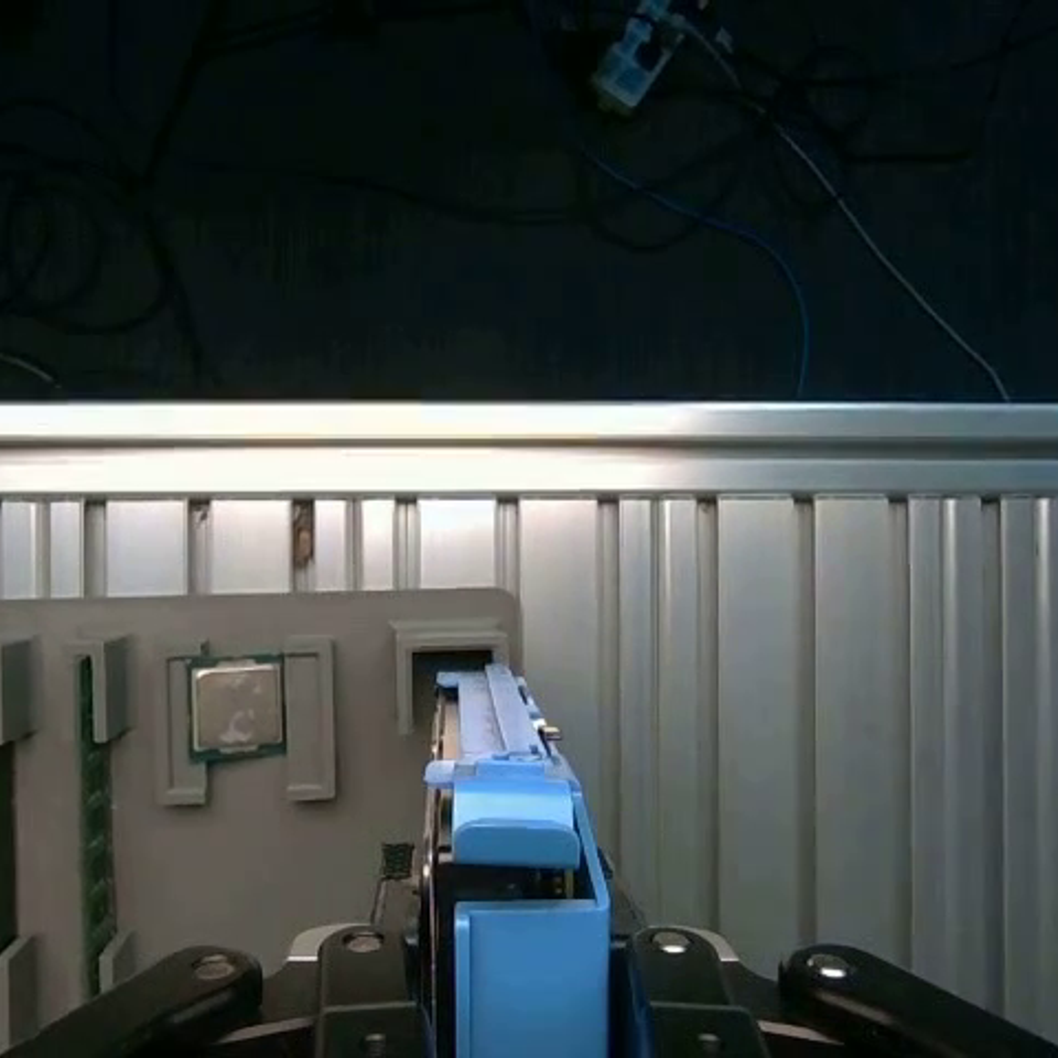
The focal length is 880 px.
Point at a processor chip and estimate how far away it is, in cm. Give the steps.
Location: (239, 710)
Edges: (236, 660), (236, 754)
Size in the image = 754 - 660 = 94 px
True size ~ 3.5 cm
Depth = focal length * true size / size in the image = 880 * 3.5 / 94 = 32.8 cm
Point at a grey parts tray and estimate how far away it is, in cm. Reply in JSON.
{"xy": [199, 761], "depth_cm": 31.9}
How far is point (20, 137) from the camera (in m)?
1.13
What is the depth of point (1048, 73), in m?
1.19
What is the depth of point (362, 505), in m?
0.34
